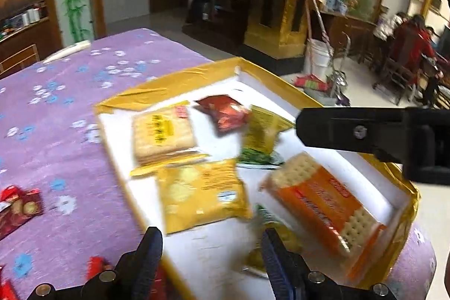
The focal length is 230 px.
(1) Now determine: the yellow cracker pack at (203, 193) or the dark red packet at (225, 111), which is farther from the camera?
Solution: the dark red packet
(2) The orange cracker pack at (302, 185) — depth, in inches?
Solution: roughly 7.8 in
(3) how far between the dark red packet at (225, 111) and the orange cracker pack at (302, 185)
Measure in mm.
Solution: roughly 120 mm
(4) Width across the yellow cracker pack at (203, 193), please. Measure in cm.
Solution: roughly 7.2 cm
